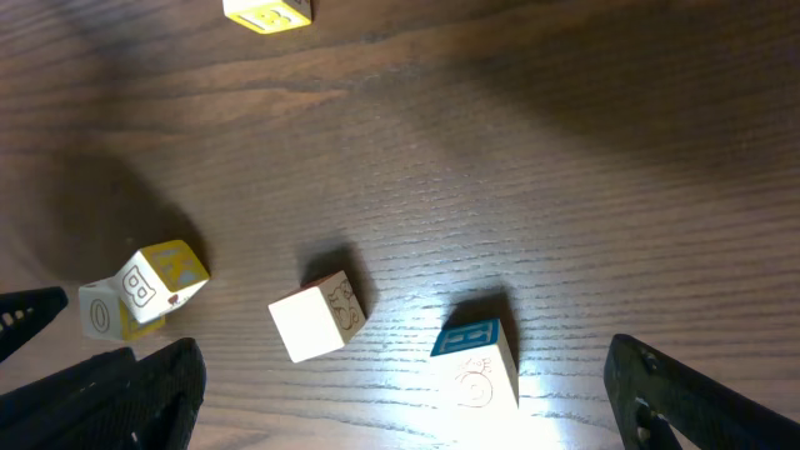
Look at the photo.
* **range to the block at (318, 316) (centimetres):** 18
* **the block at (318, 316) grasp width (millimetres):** 40
